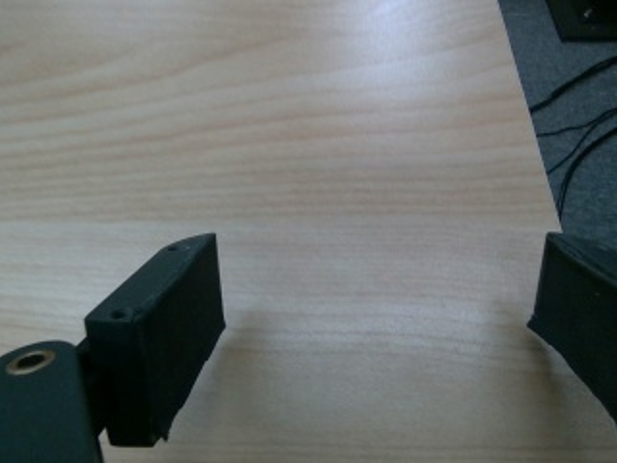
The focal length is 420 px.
1. distance from camera to the table near (274, 116)?
0.147 m.
2. From the camera, how far is the spot at pixel (160, 336)?
0.068 m.
3. What distance is the spot at pixel (108, 228) from the camera at?
0.130 m.
4. does the spot at pixel (540, 178) exceed 0.07 m in distance from the camera
Yes.
5. Range to the spot at pixel (353, 402)?
0.098 m.
